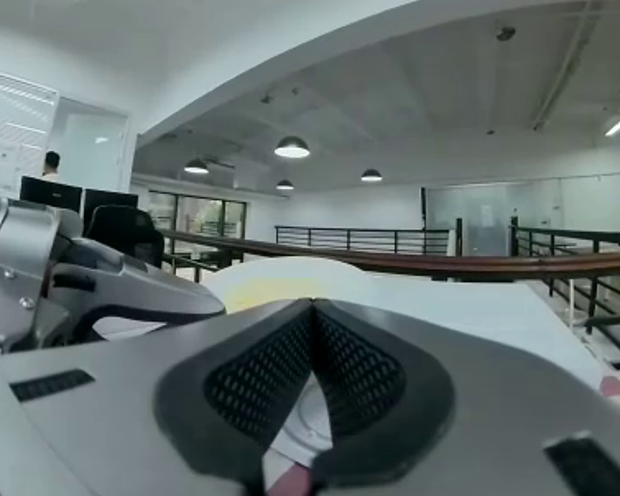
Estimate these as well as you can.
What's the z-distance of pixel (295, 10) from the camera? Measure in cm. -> 115.3 centimetres
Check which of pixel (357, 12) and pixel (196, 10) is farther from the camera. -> pixel (196, 10)
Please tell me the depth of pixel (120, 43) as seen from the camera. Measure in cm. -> 205.6 centimetres
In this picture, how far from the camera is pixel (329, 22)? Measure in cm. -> 100.3 centimetres
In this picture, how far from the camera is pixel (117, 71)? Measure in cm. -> 218.4 centimetres
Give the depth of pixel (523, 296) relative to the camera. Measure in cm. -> 30.9 centimetres
